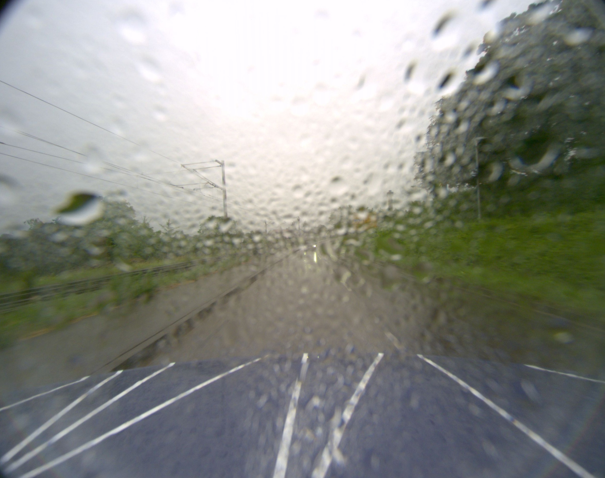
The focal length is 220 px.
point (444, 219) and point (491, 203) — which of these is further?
point (444, 219)

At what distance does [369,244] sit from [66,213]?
2672 inches

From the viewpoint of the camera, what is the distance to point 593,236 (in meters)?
5.47

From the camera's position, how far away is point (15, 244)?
1226 inches

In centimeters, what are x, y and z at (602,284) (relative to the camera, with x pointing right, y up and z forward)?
(572, -86, 412)

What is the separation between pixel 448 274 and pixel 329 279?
426cm

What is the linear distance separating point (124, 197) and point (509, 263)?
73.2 metres

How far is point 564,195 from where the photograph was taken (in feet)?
34.8

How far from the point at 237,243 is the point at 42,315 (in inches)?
2289

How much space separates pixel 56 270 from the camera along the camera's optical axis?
33.3 m

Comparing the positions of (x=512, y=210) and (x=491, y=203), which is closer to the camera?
(x=512, y=210)

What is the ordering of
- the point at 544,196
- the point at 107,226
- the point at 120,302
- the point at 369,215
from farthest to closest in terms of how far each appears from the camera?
the point at 107,226
the point at 369,215
the point at 544,196
the point at 120,302

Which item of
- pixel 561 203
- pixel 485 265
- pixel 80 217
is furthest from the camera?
pixel 80 217

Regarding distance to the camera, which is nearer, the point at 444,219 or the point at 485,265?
the point at 485,265

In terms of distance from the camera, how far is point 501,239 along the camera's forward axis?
8002 mm

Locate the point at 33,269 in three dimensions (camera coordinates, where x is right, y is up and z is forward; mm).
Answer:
(-36546, -4141, 30958)

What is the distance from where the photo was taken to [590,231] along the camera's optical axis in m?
6.02

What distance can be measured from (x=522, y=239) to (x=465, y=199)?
571 inches

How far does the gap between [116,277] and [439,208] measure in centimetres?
2727

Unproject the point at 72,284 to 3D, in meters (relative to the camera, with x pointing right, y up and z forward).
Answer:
(-12.50, -2.49, 12.34)

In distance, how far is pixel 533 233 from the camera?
7.45m

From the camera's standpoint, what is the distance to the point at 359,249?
23.1m

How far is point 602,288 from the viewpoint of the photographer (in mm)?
4178
